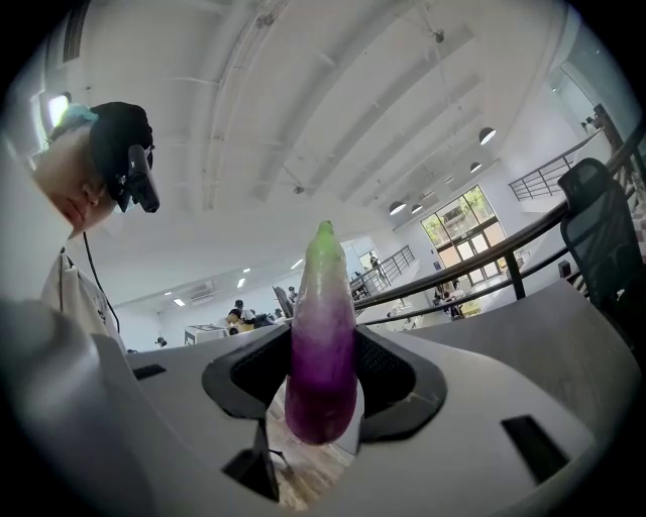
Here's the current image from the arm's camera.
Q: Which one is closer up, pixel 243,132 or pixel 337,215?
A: pixel 243,132
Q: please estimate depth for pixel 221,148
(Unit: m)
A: 1.52 meters
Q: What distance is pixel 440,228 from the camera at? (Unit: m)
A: 6.20 meters
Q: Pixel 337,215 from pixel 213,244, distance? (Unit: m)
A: 3.46 meters
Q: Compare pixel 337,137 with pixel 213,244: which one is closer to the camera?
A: pixel 213,244
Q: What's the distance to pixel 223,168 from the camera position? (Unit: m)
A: 2.01 meters
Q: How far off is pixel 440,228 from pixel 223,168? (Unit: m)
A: 8.39 meters
